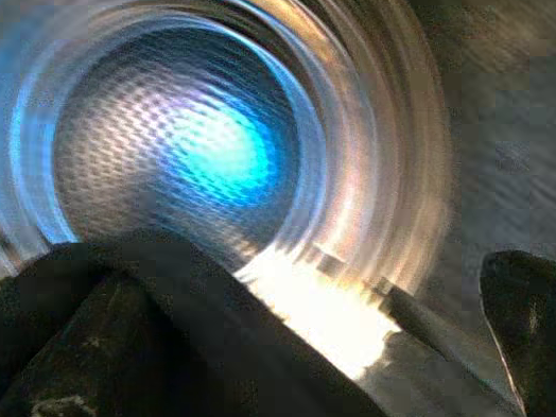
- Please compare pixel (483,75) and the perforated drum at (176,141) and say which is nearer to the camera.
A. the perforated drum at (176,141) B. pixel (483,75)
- B
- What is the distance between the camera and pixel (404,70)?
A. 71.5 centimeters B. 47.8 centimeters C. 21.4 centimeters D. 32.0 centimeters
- B
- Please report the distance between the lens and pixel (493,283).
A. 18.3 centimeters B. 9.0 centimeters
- B
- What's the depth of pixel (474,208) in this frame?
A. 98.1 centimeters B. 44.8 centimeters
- B
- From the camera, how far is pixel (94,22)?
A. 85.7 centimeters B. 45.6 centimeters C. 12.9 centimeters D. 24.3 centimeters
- B
